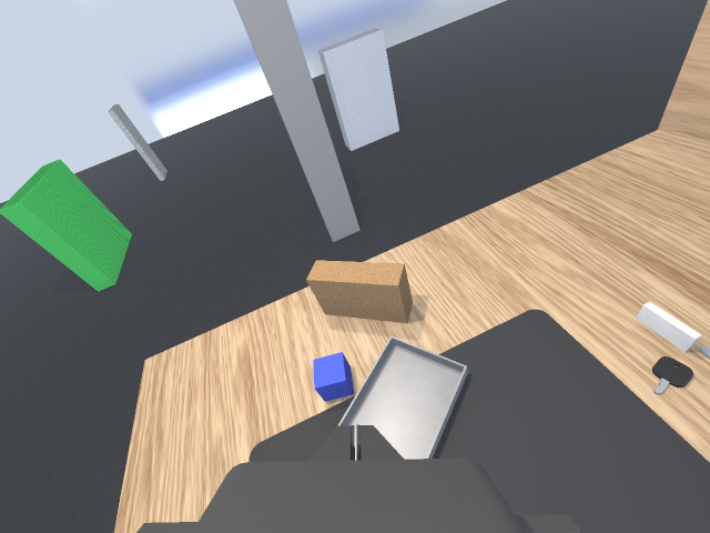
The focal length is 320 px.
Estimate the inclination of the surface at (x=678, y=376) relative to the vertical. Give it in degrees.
90°
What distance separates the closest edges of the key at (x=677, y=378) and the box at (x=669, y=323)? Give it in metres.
0.016 m
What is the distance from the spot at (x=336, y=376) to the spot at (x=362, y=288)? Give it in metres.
0.111 m
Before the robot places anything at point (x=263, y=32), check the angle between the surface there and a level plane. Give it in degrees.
90°
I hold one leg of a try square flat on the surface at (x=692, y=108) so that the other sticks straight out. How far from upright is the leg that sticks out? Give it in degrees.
90°
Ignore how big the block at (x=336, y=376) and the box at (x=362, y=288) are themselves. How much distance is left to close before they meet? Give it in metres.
0.074 m
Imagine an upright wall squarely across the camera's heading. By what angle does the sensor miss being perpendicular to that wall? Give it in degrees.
47°
